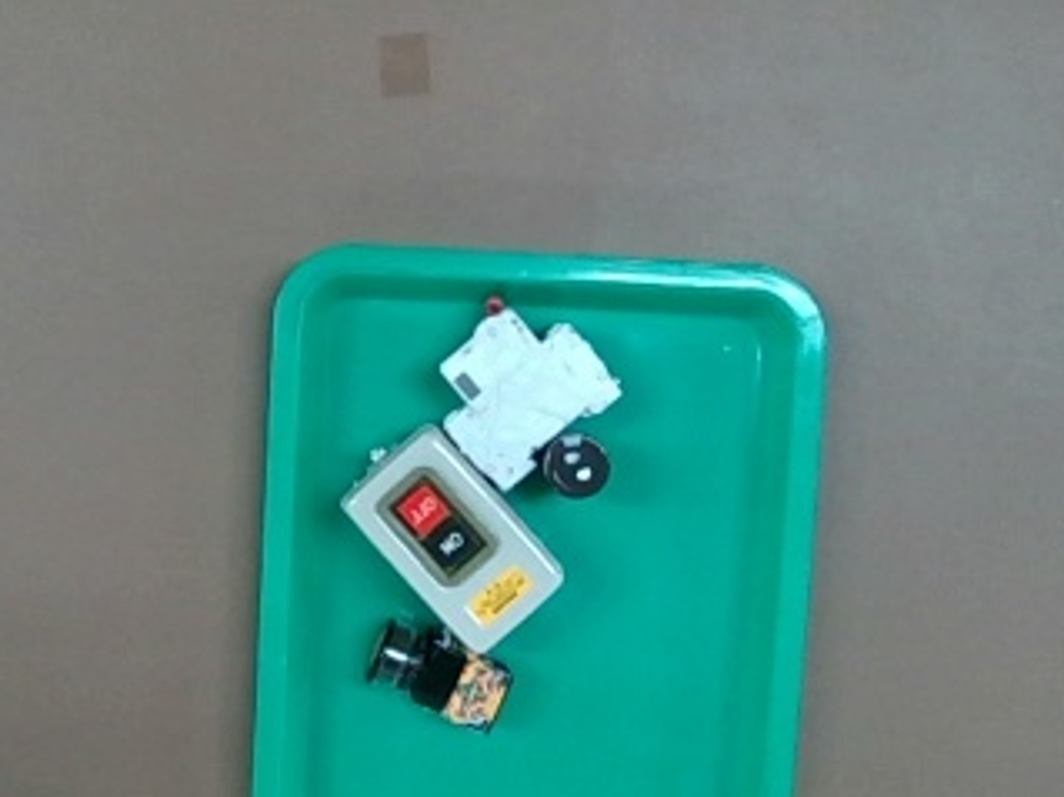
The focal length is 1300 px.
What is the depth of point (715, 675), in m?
0.648
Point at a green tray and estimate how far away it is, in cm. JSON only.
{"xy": [625, 791], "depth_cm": 65.3}
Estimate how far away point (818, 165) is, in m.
0.629
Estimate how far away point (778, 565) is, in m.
0.620
